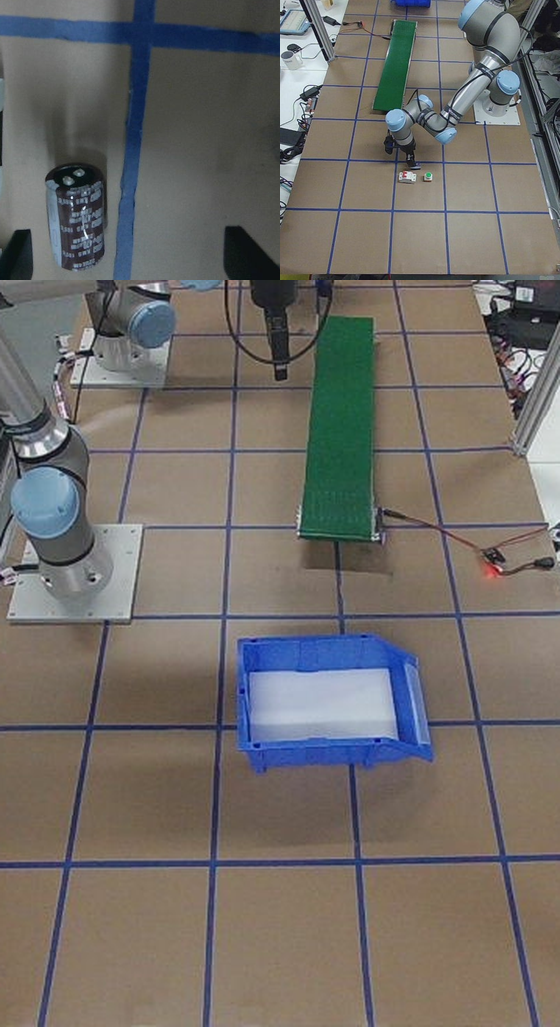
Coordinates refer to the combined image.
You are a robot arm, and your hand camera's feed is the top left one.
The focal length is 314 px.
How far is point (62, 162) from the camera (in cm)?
18.2
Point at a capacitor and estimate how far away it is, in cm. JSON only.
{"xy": [77, 216], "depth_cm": 15.8}
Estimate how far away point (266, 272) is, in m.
0.110
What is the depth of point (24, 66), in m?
0.164
